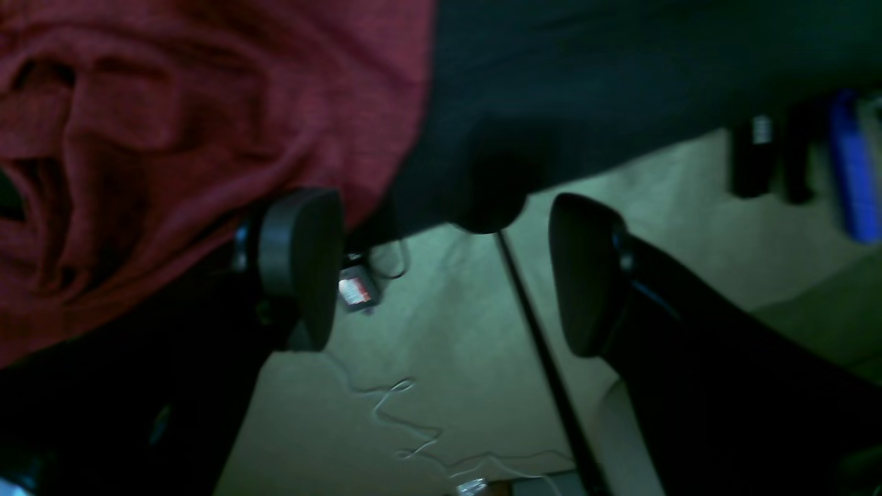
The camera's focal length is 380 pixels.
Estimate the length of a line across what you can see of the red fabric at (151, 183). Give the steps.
True size: about 12.5 cm
Edges: (14, 183), (388, 183)
Size in the image = 388 - 14 = 374 px
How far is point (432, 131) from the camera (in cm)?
13.0
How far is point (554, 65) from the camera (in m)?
0.122
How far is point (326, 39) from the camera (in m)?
0.112
